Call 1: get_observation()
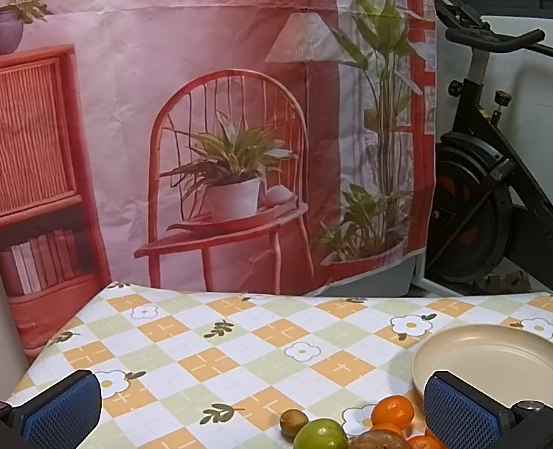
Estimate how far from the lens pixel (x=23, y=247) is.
34.1 in
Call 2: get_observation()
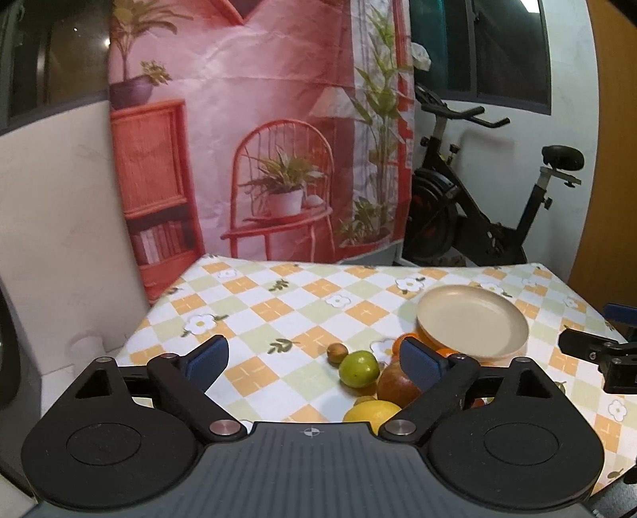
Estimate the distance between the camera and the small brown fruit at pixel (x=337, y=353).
15.0 in
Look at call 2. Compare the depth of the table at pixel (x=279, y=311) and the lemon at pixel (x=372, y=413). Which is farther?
The table
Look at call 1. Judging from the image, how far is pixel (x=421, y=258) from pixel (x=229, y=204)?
31.3 in
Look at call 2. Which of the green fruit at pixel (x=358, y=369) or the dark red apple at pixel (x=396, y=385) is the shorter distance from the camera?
The dark red apple
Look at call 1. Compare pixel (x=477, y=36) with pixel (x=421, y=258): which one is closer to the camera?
Pixel (x=477, y=36)
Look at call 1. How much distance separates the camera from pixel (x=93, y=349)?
24.1 in
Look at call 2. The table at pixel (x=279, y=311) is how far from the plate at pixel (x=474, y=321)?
13.1 in
